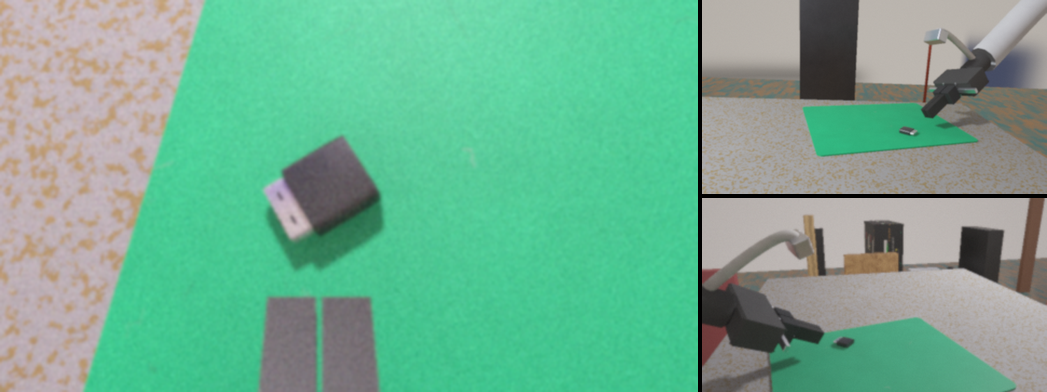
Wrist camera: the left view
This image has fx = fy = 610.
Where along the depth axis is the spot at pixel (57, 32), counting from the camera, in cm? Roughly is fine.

23 cm.

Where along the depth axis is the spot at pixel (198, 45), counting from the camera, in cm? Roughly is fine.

21 cm.

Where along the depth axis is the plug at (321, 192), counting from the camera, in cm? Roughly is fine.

18 cm.

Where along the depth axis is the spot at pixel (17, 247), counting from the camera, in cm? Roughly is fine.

20 cm.

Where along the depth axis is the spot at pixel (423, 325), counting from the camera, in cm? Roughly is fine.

16 cm.

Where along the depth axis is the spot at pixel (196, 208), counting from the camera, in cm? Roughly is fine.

19 cm.

